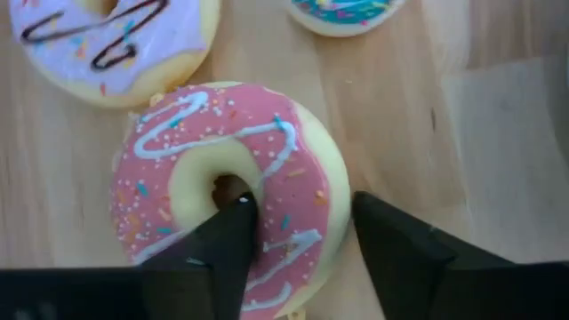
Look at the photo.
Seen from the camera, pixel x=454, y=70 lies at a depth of 3.7 inches.
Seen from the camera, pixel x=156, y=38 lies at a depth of 3.8 inches.
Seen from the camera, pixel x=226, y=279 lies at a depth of 2.7 inches.
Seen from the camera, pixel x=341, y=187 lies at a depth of 3.5 inches.
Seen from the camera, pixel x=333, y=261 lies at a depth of 3.6 inches.
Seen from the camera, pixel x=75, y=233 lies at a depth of 4.6 inches.
